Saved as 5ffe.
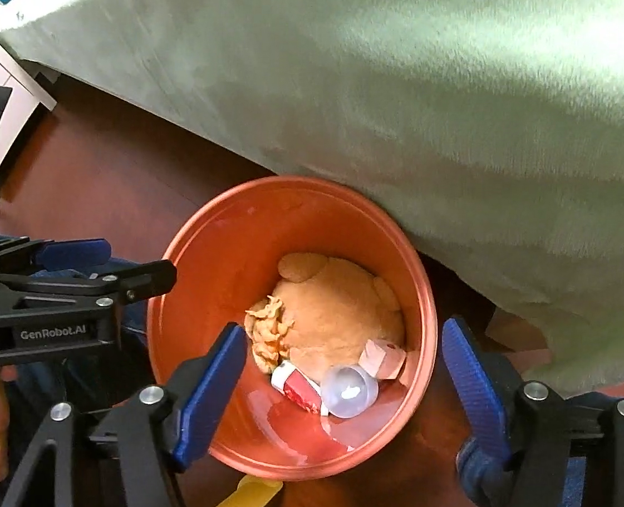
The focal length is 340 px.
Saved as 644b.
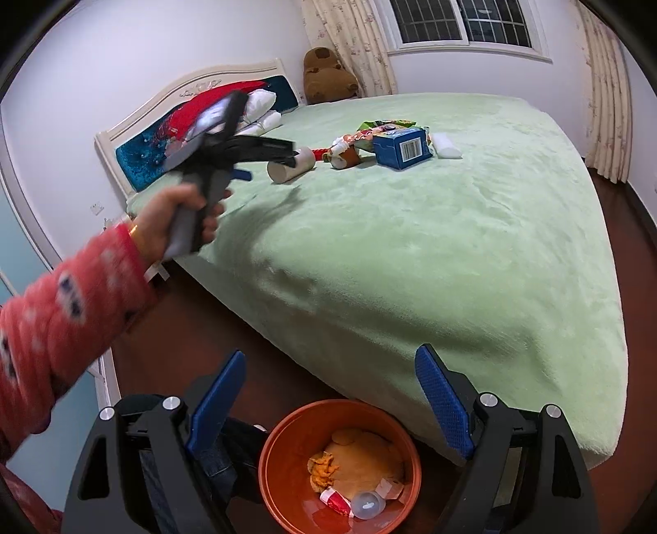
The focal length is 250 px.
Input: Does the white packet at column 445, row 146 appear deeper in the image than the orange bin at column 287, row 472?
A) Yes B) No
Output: B)
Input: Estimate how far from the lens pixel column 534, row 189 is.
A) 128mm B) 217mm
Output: B)
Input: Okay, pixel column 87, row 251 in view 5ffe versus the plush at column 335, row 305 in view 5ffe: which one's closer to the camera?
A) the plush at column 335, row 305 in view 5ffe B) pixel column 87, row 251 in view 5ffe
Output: B)
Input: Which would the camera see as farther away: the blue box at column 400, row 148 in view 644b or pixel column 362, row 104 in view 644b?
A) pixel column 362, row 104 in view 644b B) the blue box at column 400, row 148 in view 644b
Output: A)
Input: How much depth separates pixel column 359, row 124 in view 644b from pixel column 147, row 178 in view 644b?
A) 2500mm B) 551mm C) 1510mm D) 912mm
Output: B)
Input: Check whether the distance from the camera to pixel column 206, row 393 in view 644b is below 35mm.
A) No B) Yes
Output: A)
